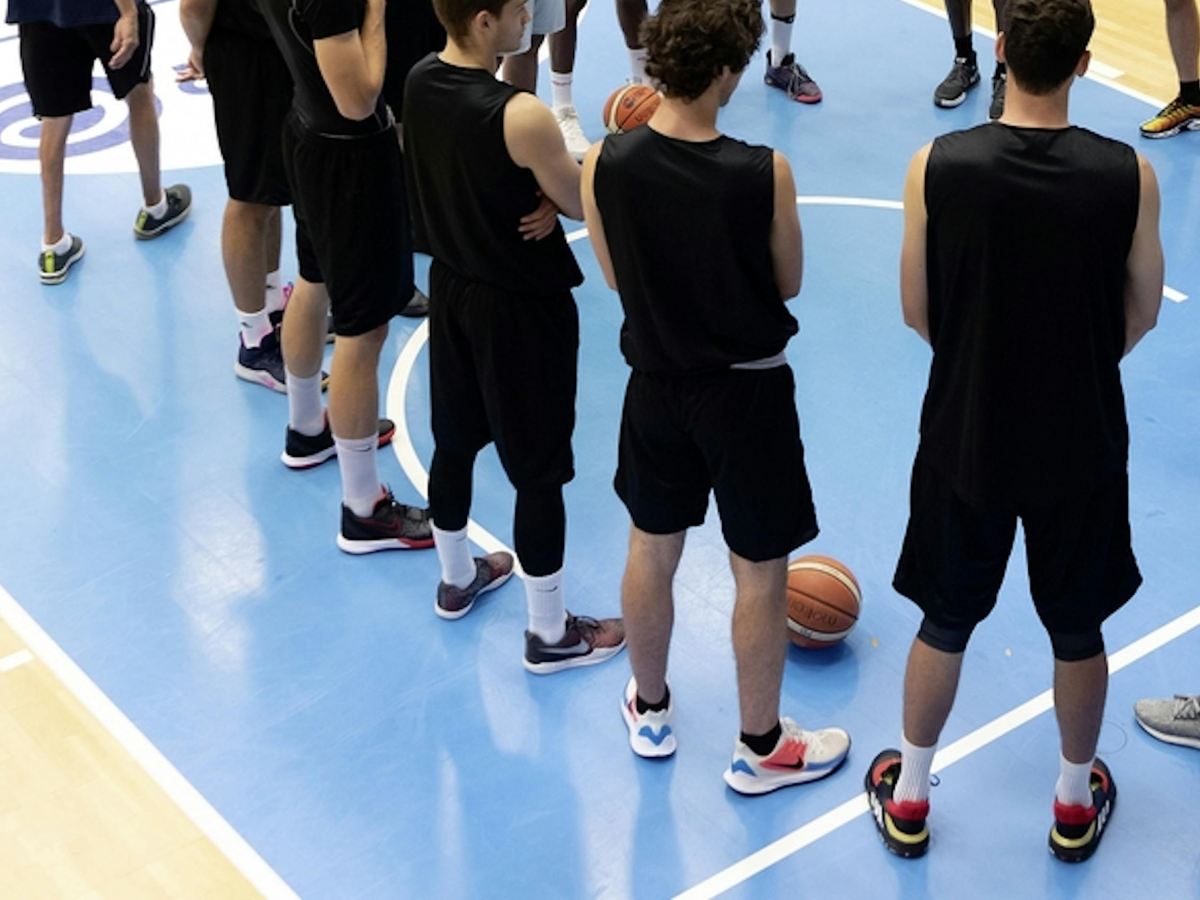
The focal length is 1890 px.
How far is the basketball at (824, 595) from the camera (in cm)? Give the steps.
Edge pixels: (824, 554), (824, 647)
True size ~ 28.1 cm
Size in the image = 647 - 554 = 93 px
Depth = focal length * true size / size in the image = 1890 * 28.1 / 93 = 571.1 cm
